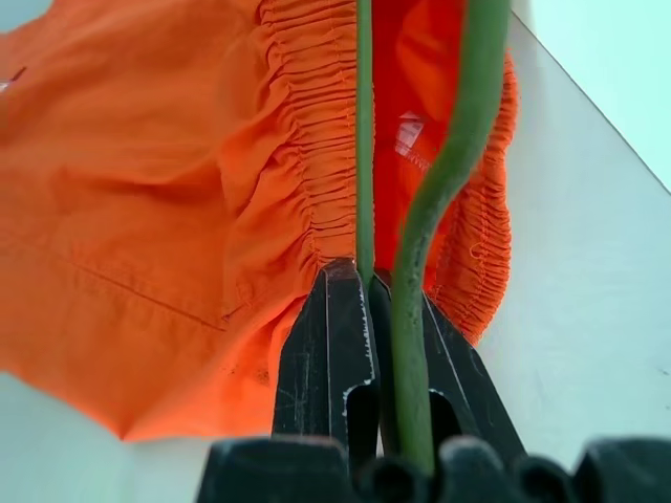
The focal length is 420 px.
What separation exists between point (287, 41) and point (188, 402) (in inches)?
4.86

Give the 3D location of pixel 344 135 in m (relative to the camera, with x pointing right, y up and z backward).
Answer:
(0.004, 0.029, -0.106)

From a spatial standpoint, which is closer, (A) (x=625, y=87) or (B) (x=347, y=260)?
(B) (x=347, y=260)

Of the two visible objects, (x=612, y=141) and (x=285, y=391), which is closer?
(x=285, y=391)

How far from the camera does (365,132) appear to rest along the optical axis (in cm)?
9.4

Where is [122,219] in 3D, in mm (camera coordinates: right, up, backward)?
(-101, 15, -200)

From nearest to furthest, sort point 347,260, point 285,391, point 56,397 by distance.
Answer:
point 285,391
point 347,260
point 56,397

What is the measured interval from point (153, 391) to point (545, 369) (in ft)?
0.602

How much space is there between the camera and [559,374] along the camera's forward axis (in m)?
0.201

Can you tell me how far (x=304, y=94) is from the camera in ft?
0.358

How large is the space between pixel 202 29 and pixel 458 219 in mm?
201

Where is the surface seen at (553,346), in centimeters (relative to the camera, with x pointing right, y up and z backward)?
(11.1, -4.8, -20.5)

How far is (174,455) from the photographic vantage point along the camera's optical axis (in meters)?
0.177

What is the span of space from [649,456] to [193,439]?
0.176 metres

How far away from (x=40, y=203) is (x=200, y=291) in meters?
0.096

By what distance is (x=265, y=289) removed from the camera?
126 mm

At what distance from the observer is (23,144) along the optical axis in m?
0.217

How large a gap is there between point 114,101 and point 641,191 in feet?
1.006

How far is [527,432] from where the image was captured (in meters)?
0.191

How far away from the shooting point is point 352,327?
0.067m

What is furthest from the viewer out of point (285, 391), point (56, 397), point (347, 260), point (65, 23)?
point (65, 23)

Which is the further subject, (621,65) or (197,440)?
(621,65)

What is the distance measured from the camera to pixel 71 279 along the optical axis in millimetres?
190
